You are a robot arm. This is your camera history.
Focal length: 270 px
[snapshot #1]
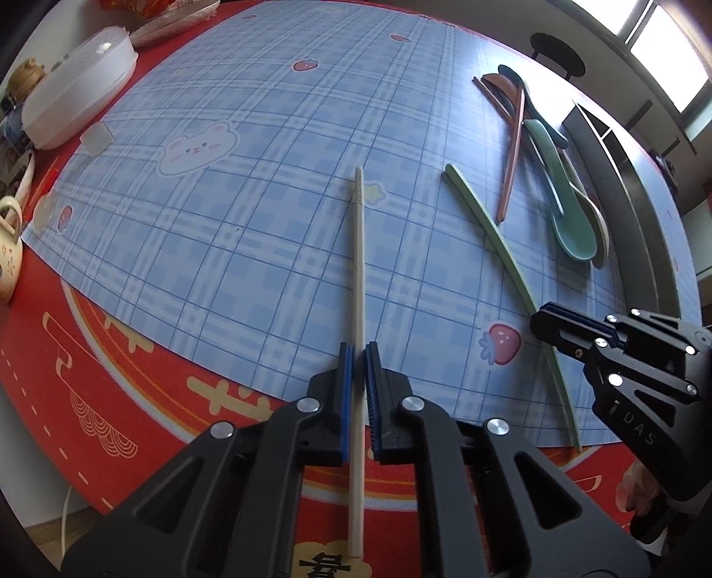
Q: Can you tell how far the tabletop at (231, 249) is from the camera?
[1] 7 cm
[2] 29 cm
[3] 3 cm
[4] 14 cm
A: 4
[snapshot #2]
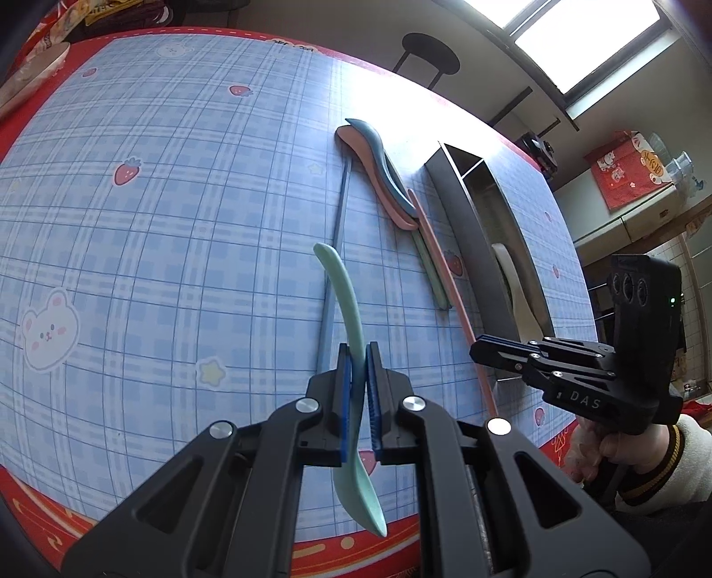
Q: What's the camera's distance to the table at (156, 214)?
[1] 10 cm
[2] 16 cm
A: 2
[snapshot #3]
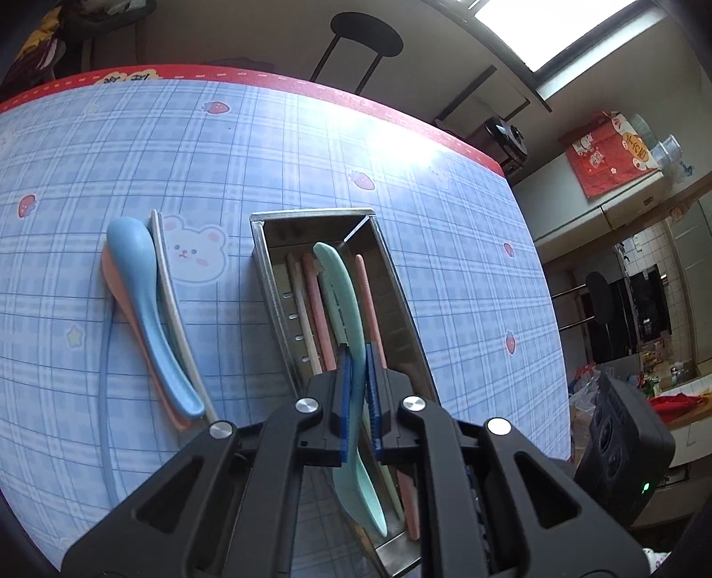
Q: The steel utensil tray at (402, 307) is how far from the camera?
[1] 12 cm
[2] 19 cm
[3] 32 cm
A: 2
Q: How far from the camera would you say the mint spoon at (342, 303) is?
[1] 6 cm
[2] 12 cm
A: 2
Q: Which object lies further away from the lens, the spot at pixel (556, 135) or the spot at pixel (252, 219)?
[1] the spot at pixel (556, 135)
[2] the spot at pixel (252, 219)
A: 1
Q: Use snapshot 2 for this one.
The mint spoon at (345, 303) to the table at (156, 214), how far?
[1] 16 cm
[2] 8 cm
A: 1
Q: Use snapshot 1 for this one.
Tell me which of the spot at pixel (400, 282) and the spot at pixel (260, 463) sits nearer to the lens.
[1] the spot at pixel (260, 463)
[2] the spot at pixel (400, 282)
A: 1
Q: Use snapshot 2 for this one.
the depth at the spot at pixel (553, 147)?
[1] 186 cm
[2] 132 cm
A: 2
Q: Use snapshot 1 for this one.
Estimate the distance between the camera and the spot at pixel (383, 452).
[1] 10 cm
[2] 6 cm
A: 2
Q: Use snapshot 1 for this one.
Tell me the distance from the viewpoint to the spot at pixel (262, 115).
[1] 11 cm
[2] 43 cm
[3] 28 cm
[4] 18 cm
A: 4
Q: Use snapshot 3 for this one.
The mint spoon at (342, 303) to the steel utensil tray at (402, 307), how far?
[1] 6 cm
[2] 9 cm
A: 2
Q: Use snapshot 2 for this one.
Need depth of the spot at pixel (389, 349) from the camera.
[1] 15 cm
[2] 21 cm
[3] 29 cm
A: 2
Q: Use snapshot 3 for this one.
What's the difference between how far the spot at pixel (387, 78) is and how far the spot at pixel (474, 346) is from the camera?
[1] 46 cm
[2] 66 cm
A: 2
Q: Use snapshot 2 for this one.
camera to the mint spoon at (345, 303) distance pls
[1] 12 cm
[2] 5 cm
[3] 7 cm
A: 1
